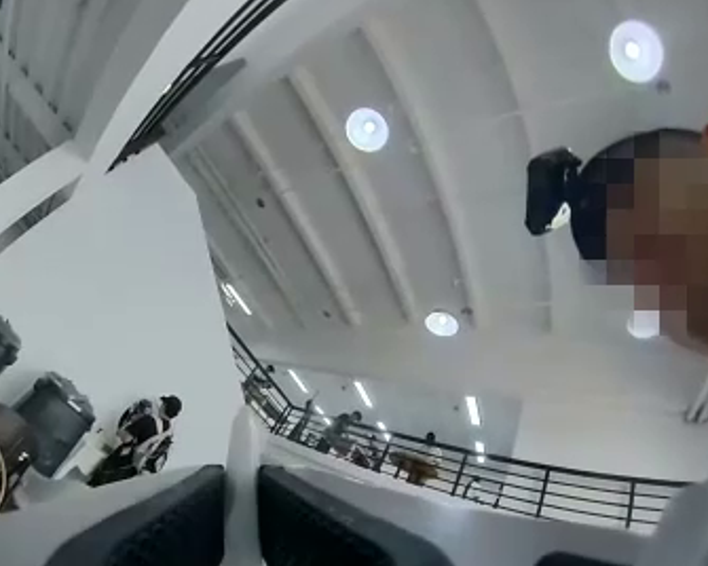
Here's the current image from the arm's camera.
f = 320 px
With the surface at x=32, y=324 as zero, what's the depth of the surface at x=432, y=199?
(A) 3.37 m
(B) 25.81 m
(C) 6.65 m
(D) 13.10 m
Answer: (A) 3.37 m
